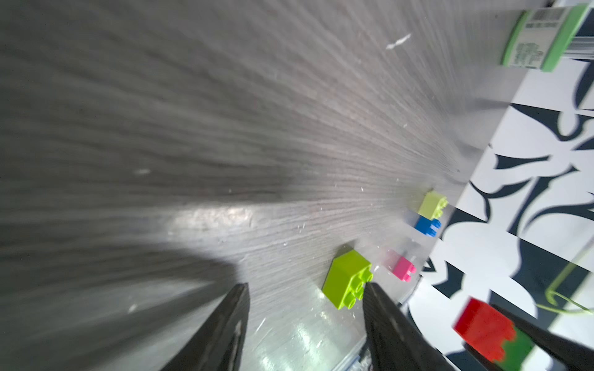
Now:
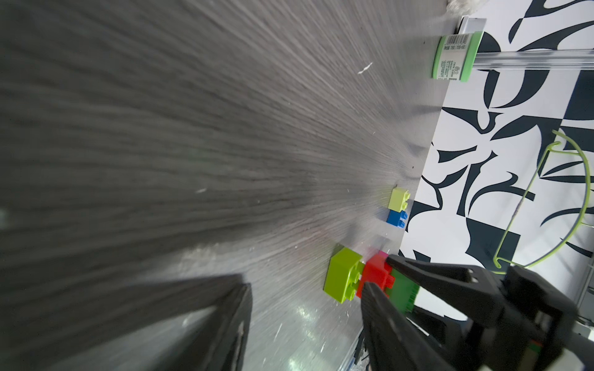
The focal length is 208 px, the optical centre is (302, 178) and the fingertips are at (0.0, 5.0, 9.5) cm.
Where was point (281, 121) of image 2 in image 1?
[264, 98]
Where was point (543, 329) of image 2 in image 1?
out of view
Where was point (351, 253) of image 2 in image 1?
[358, 259]
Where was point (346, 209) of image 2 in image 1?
[358, 210]
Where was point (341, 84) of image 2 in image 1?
[358, 60]
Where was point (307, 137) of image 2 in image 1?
[303, 122]
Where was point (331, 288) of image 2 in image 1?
[329, 291]
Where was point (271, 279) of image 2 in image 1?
[249, 275]
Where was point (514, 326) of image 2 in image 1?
out of view
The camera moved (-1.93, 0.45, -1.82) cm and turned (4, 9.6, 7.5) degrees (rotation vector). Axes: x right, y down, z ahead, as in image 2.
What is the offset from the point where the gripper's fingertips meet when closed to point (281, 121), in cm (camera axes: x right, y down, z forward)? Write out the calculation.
In image 1: (264, 98)
Lens distortion: small
Without the rotation = (264, 98) rotated by (-4, -9.6, -7.5) degrees = (218, 119)
Shift in x = 218 − 281 = -63 px
Pixels from centre = 218 − 302 = -84 px
Depth = (focal length × move right − pixels from centre × move ahead) / shift = (208 × (-1.93) − (-84) × (-1.82)) / (-63) = (-401.44 − 152.88) / (-63) = -554.32 / (-63) = 8.8 cm
Right of the camera = (x − centre x) × depth / focal length = (281 − 302) × 8.8 / 208 = -0.9 cm
Down from the camera = (y − centre y) × depth / focal length = (121 − 178) × 8.8 / 208 = -2.4 cm
From the fingertips = (right, down, depth) − fingertips = (-0.9, -2.4, 8.8) − (0.0, 5.0, 9.5) = (-0.9, -7.4, -0.7) cm
Between the fingers? no
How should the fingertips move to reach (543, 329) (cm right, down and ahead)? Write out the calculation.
In image 1: out of view, so can't triangulate
Depth by eye ≈ 12.2 cm
Right of the camera ≈ 14.2 cm
Down from the camera ≈ 8.4 cm
From the fingertips = (right, down, depth) − fingertips = (14.2, 8.4, 12.2) − (0.0, 5.0, 9.5) = (14.2, 3.4, 2.7) cm
Between the fingers? no
